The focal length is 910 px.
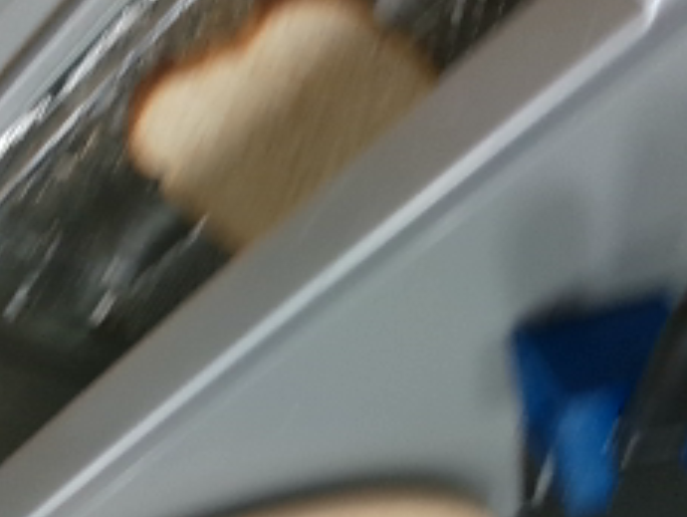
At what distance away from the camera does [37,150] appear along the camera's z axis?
37.1cm

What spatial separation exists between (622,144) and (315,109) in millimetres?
123

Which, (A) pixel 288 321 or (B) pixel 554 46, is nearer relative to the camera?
(B) pixel 554 46

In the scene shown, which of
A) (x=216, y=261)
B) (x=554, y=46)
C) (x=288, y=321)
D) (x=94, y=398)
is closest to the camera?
(x=554, y=46)

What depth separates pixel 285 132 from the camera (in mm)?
319

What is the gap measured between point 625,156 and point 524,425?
0.098 m

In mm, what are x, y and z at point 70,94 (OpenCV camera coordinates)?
(-104, -63, 350)

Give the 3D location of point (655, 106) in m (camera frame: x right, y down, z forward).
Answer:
(0.072, -0.035, 0.213)

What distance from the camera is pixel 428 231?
228mm

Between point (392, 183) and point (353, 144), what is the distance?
10.7cm

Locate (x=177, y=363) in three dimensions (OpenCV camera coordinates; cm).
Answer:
(-4.7, 3.0, 25.8)

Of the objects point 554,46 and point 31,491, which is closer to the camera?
point 554,46

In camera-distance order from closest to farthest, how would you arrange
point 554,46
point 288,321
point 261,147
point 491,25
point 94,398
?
point 554,46, point 288,321, point 94,398, point 261,147, point 491,25

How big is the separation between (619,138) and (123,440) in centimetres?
16.2

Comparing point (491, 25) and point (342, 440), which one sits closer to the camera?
point (342, 440)

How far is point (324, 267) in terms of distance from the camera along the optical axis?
0.770ft

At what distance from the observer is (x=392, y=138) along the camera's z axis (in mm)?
227

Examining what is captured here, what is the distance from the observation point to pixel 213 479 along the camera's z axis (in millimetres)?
290

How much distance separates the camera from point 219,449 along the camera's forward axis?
10.95 inches

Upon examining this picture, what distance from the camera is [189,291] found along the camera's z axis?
0.457 m

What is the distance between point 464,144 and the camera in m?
0.216

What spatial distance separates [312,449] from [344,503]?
2.8 cm
